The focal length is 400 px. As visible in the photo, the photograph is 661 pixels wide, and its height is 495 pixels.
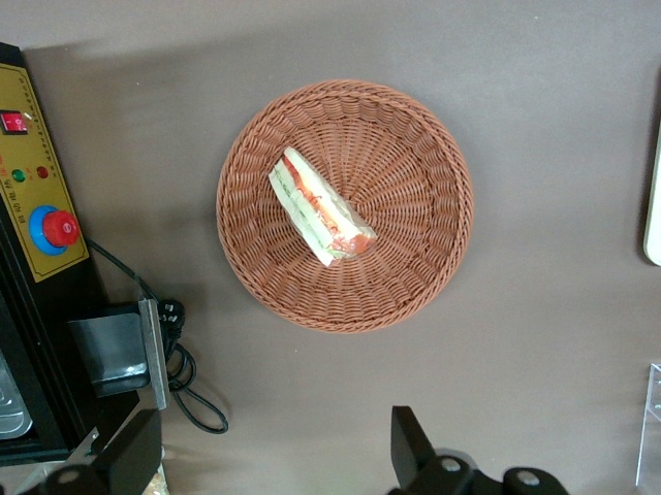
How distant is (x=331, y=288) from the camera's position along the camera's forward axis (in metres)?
0.529

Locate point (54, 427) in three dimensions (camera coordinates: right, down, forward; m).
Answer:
(-0.314, 0.197, 0.449)

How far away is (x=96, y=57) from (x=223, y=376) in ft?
1.466

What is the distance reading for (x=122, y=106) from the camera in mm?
485

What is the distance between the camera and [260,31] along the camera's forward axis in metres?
0.458

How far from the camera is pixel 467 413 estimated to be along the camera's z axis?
589 mm

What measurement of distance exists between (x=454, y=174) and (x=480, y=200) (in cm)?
7.9

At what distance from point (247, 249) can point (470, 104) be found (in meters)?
0.318

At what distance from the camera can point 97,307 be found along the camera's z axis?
1.753 feet

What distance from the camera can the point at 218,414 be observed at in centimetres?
60.0

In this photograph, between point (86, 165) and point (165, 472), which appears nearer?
point (86, 165)

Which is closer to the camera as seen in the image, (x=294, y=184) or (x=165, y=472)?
(x=294, y=184)

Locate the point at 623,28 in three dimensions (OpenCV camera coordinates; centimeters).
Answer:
(32.1, -24.8, 44.2)

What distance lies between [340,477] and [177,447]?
0.859ft

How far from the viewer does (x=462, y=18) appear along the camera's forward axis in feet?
1.462

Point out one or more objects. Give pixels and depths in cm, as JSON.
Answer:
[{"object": "sandwich", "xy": [320, 209], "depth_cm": 41.0}]

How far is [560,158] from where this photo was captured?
1.582 feet
